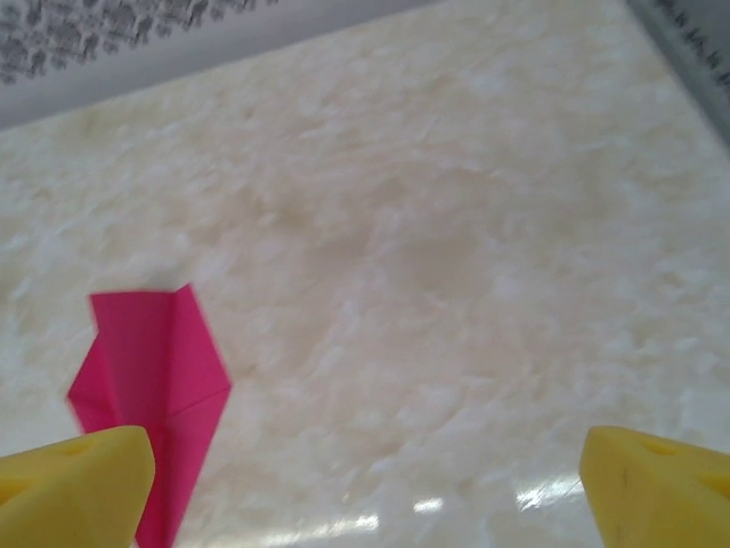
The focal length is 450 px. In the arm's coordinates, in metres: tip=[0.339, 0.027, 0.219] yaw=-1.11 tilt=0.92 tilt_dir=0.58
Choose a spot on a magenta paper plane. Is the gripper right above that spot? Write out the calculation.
Magenta paper plane: pixel (153, 373)
Spot straight below the gripper: (418, 482)
Offset right in the picture ≈ -0.189 m
Offset up in the picture ≈ 0.075 m
Picture right, in the arm's axes = (cos(yaw), sin(yaw)) = (cos(-1.11), sin(-1.11)) = (0.445, -0.896)
Picture up, in the arm's axes = (-sin(yaw), cos(yaw)) = (0.896, 0.445)
Move = offset right × picture right + offset up × picture up = -0.189 × (0.445, -0.896) + 0.075 × (0.896, 0.445) = (-0.017, 0.203) m
Target = tip + move = (0.339, 0.027) + (-0.017, 0.203) = (0.322, 0.230) m
Distance to move = √((-0.017)² + 0.203²) = 0.204 m
Lined up (within 0.02 m)? 0.204 ≥ 0.02, so no
